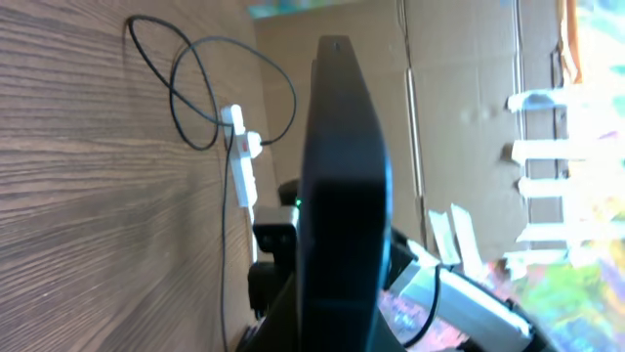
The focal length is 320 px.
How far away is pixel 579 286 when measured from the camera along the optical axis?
3.104 feet

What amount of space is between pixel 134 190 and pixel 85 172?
6.4 cm

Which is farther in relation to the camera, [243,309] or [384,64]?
[384,64]

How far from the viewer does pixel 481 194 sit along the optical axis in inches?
37.08

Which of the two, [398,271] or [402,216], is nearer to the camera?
[398,271]

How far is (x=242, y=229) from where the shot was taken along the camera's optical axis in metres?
0.652

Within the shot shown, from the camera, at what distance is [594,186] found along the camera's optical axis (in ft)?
2.961

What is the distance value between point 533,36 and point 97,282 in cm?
111.1

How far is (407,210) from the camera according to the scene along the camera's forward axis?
0.972 meters

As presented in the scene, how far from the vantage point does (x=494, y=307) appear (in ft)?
1.300

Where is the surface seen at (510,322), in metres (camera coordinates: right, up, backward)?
(0.246, -0.182, -0.392)

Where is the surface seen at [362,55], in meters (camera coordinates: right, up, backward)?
(0.145, 0.355, -0.928)

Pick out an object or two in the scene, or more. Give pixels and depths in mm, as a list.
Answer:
- strip (240,167): 631 mm

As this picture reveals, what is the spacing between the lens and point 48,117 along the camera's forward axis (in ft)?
0.825

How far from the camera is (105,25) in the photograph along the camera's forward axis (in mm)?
327

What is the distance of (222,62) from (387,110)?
50.0 centimetres

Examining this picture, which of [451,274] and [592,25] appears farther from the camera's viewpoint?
[592,25]

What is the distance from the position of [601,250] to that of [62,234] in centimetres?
125.8
